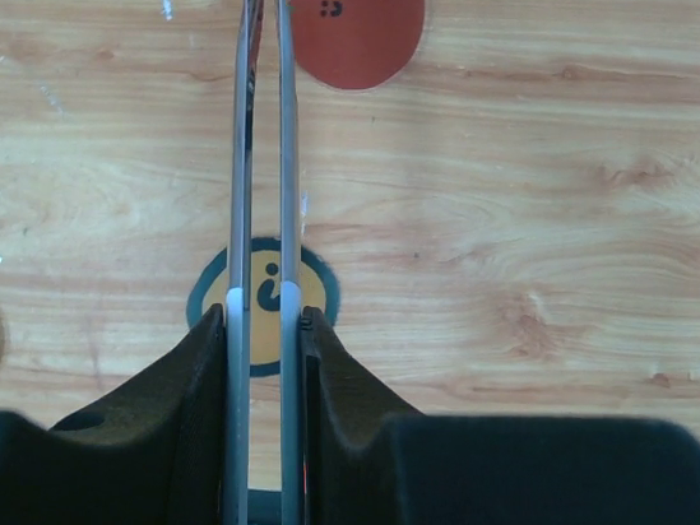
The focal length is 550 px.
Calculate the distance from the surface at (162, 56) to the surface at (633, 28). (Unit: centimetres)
Estimated: 26.3 centimetres.

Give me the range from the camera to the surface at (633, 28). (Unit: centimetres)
I'd say 31.4 centimetres.

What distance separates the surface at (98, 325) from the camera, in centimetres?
Looks like 32.1 centimetres.

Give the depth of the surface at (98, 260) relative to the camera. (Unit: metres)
Estimated at 0.316 metres.

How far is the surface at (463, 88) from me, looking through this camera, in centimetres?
Maybe 31.3 centimetres.

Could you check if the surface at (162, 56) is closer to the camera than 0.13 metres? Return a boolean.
false

